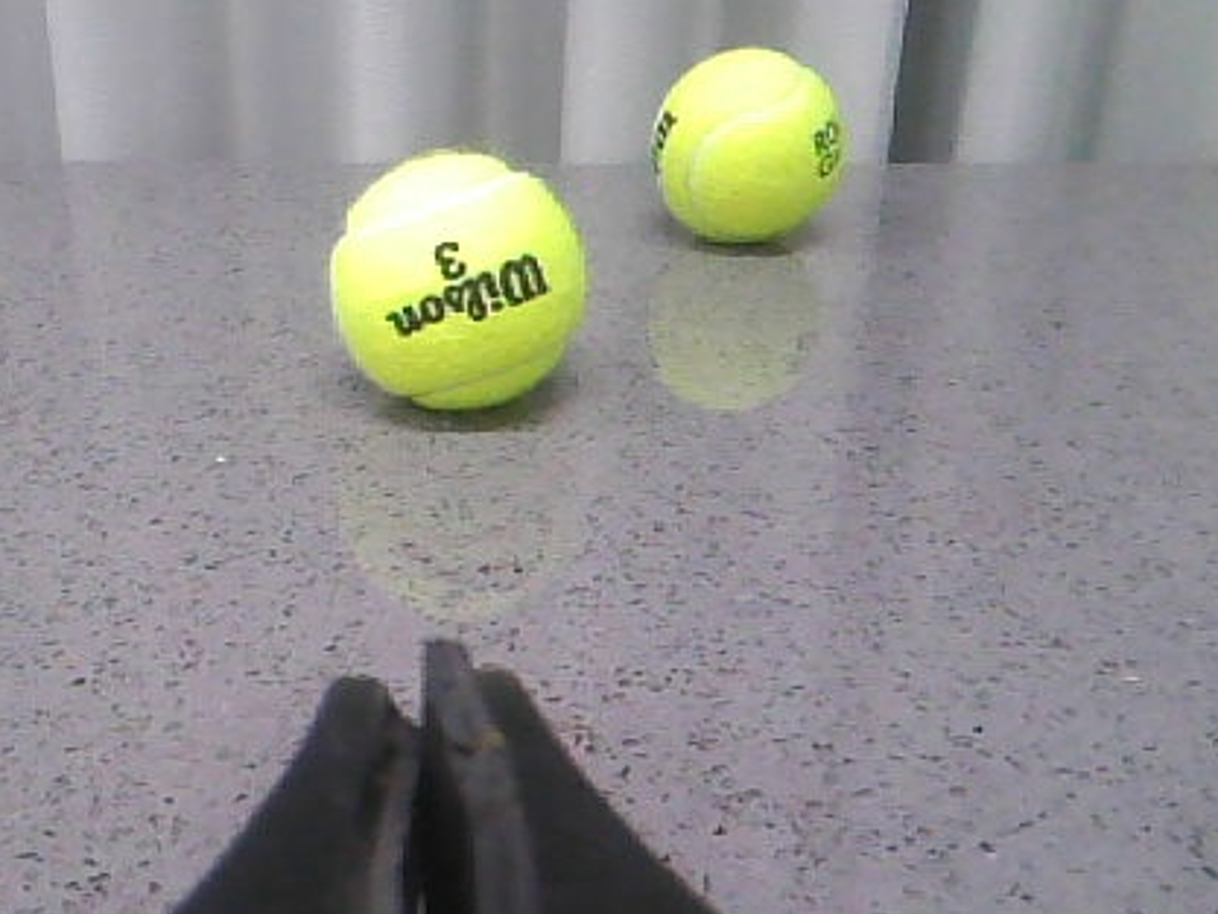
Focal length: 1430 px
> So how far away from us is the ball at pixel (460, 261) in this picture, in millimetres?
Roughly 357 millimetres
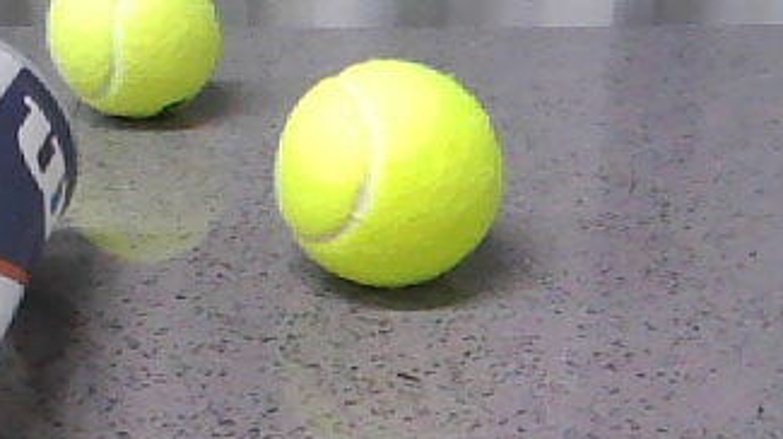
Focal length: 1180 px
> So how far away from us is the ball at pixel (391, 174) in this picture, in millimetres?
Roughly 318 millimetres
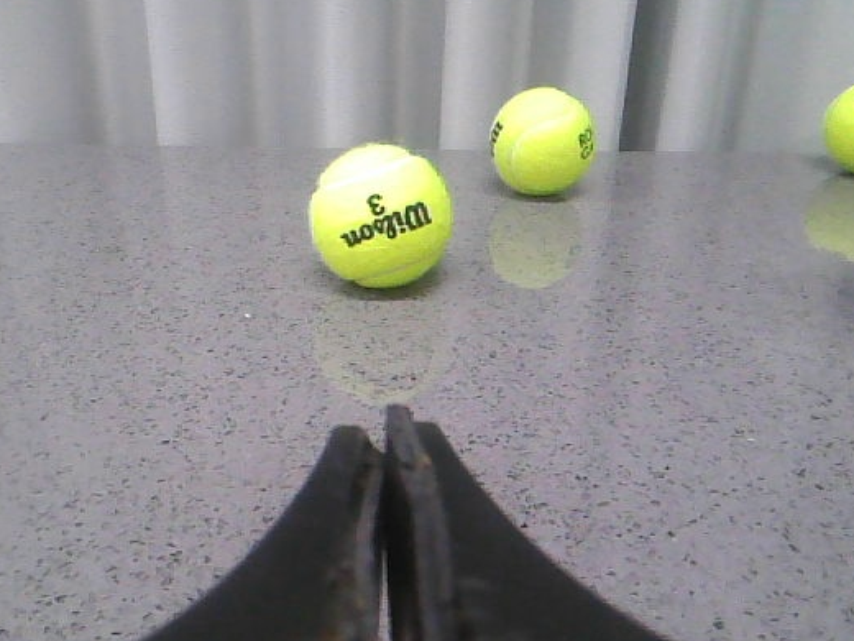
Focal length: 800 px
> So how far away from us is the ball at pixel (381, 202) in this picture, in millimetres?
Roughly 360 millimetres
